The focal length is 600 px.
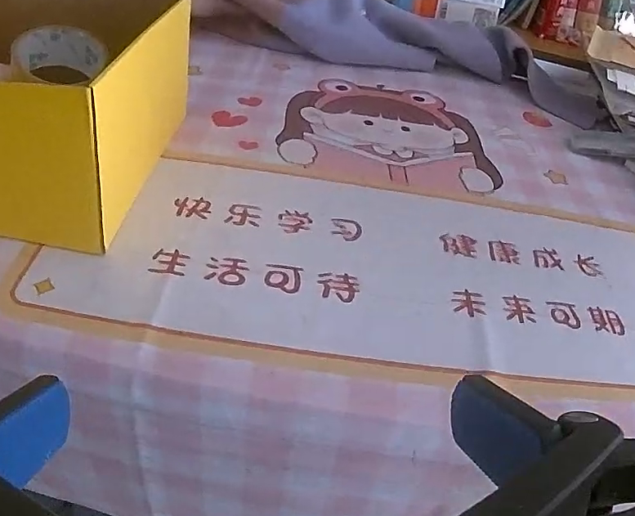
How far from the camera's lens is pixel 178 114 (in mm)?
523

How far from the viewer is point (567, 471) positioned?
7.5 cm

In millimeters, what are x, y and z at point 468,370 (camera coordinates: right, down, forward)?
(91, 66, 354)

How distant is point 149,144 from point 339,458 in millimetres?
269

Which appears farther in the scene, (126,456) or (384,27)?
(384,27)

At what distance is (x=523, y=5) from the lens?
807mm

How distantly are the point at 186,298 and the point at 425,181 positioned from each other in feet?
0.802

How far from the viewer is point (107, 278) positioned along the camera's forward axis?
36.6 cm

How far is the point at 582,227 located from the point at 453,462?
26.5 centimetres

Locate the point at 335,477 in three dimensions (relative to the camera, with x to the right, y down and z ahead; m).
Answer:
(0.013, 0.132, 0.351)

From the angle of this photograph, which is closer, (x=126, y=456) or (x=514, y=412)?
(x=514, y=412)

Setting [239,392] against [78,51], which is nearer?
[239,392]

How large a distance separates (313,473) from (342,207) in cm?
20.4

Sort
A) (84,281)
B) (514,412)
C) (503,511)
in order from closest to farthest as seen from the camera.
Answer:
(503,511) < (514,412) < (84,281)

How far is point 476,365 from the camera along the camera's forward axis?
358mm

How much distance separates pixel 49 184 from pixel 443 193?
1.028 ft

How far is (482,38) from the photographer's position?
728 millimetres

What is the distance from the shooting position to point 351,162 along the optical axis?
20.52 inches

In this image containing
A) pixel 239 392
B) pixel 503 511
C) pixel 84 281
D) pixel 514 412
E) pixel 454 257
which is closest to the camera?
pixel 503 511

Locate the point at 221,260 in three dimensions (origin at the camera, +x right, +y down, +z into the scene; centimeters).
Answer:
(-6.3, 0.2, 39.6)

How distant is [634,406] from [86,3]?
20.71 inches

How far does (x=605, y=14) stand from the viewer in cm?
83.7

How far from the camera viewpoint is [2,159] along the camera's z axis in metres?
0.334
